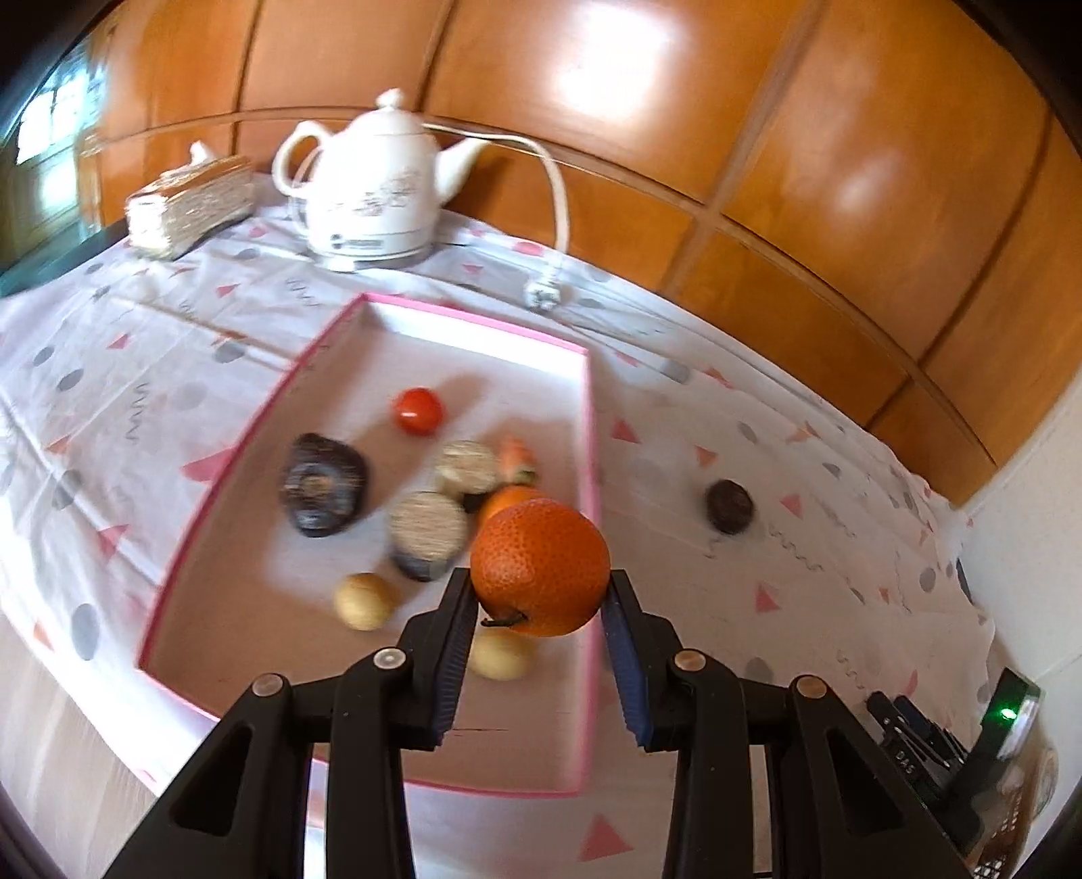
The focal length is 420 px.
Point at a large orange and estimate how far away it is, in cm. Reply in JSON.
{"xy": [539, 560], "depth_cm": 10.2}
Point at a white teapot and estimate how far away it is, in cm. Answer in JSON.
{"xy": [381, 181], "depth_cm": 29.9}
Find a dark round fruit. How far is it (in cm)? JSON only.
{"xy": [730, 511], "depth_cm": 27.7}
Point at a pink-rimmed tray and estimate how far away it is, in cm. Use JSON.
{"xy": [242, 608], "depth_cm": 14.7}
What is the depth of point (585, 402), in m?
0.272
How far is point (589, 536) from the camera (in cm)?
11.0
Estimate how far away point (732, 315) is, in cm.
45.8
